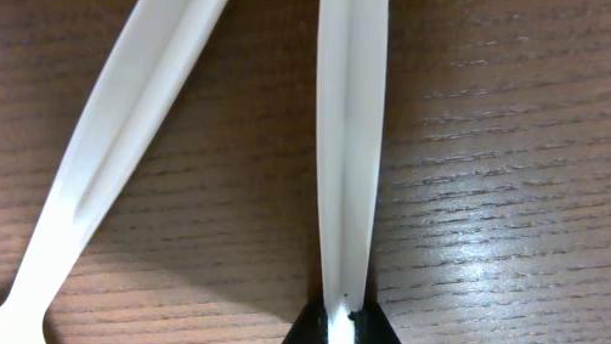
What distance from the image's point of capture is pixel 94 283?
0.095 m

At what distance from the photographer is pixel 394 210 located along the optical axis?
8.1 cm

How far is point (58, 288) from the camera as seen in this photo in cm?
9.5

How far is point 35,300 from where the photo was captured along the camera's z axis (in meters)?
0.096

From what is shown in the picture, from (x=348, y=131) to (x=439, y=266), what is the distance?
3.8cm

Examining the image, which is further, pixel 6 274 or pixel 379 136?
pixel 6 274

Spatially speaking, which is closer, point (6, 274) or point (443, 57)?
point (443, 57)

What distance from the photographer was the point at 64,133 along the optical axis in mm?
78

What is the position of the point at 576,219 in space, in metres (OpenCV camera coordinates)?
(0.058, 0.010, 0.079)

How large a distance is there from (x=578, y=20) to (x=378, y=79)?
35 mm

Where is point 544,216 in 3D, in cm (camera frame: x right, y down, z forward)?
(5.1, 1.0, 7.9)

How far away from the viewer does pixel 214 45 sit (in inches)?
2.71

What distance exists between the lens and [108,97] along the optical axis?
0.240 ft

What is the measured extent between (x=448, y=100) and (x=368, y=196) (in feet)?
0.078

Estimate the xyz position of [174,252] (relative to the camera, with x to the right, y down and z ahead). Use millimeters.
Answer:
(-29, 18, 89)

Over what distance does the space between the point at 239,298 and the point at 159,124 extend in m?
0.044

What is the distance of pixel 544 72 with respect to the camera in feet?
0.218

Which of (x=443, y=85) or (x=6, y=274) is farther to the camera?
(x=6, y=274)

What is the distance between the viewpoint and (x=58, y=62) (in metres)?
0.072
